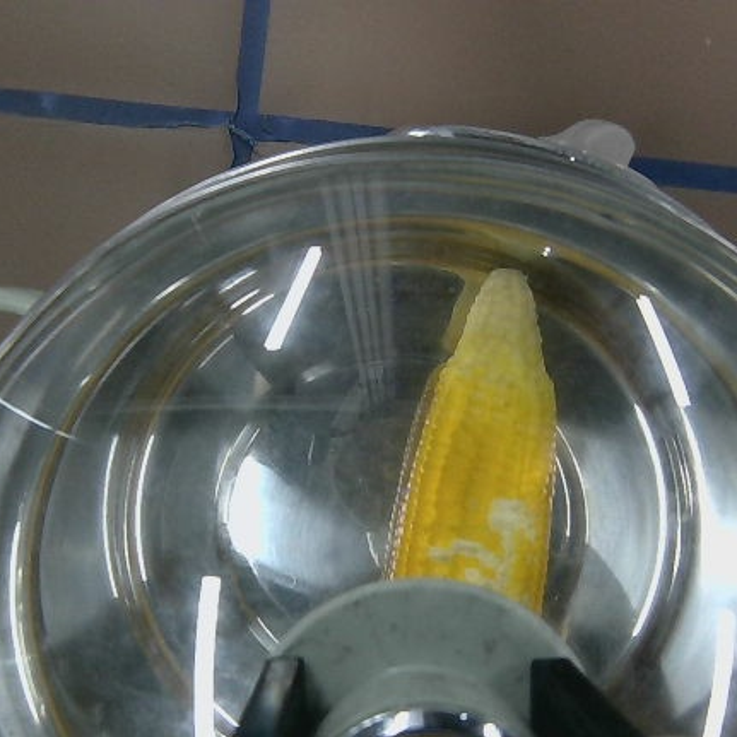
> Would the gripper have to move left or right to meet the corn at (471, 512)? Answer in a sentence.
The corn at (471, 512) lies to the gripper's right.
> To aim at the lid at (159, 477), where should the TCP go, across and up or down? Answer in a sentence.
To aim the arm at the lid at (159, 477), jog it 0.080m left and 0.022m up.
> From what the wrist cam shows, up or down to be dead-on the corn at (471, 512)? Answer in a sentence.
Judging by the wrist camera, the tool tip reaches alignment with the corn at (471, 512) by moving up.
